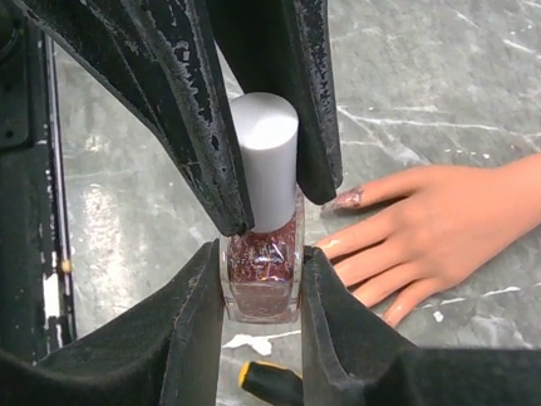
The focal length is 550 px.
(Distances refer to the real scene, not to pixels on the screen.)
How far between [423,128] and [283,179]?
33.2 cm

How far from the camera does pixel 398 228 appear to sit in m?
0.371

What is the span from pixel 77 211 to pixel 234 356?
16.0 cm

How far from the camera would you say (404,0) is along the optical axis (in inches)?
17.65

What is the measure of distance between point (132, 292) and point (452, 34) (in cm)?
32.3

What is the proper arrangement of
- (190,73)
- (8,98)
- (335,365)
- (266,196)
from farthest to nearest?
(8,98), (266,196), (190,73), (335,365)

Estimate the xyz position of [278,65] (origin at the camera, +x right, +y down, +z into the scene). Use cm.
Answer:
(0.2, -2.7, 10.7)

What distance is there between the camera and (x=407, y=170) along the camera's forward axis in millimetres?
389

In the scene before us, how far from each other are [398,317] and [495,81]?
0.674 ft

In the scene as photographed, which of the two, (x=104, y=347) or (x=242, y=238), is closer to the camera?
(x=104, y=347)

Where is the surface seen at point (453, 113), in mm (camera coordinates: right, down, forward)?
(144, -70, 421)

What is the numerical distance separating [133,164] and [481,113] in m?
0.274

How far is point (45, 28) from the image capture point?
12.1 cm

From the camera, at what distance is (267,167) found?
0.109 metres

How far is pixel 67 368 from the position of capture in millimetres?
70

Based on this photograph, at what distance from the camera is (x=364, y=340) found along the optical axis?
3.30 inches

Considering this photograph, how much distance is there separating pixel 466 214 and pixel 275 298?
262mm

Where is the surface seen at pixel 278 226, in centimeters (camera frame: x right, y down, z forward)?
(0.2, 0.5, 12.5)

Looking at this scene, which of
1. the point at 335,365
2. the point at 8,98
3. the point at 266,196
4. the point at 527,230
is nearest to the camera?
the point at 335,365

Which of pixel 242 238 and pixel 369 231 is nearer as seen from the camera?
pixel 242 238

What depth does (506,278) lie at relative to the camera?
1.275 feet

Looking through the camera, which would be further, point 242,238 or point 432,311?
point 432,311

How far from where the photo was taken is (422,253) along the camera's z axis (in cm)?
36.7
